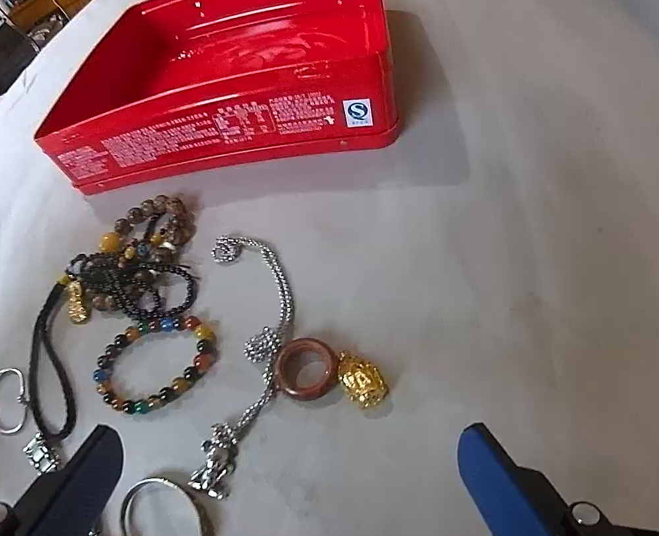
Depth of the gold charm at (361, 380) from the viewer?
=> About 0.170 meters.
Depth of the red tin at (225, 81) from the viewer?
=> About 0.201 meters.
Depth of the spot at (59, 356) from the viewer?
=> About 0.208 meters.
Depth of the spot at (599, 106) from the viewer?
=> About 0.251 meters.
